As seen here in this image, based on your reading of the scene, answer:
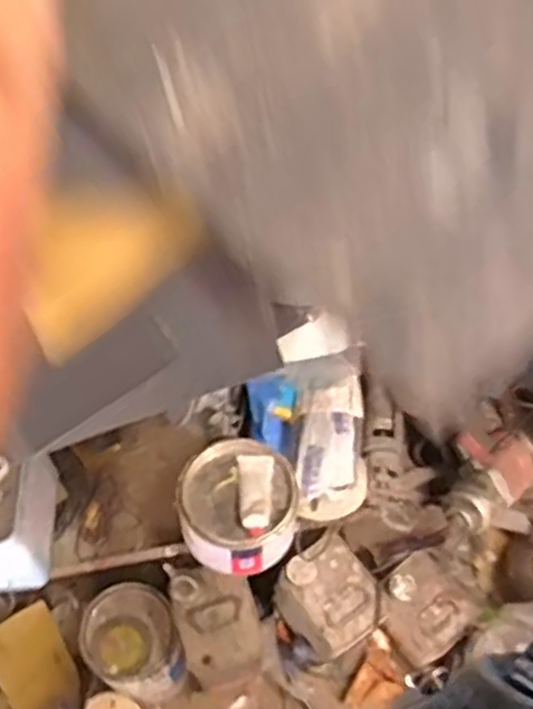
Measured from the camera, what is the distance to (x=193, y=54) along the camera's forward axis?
0.375ft

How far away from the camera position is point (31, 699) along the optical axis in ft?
4.470

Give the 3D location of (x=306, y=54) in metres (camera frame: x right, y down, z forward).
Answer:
(0.006, -0.042, 0.115)

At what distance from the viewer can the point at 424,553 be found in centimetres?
141.9

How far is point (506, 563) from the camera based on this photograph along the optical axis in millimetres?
1469

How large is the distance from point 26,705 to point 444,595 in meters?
0.758

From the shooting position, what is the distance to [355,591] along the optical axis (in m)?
1.237

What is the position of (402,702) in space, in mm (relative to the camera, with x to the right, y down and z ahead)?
(66, 169, 369)

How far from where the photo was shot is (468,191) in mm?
111

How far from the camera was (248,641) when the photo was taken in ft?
3.961

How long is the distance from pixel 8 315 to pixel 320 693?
1420 millimetres

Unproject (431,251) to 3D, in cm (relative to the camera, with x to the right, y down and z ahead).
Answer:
(2.3, -1.4, 11.0)

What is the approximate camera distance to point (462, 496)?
0.979 metres

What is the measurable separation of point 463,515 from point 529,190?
91.3 cm

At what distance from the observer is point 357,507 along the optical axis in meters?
1.032

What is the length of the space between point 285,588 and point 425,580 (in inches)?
10.84
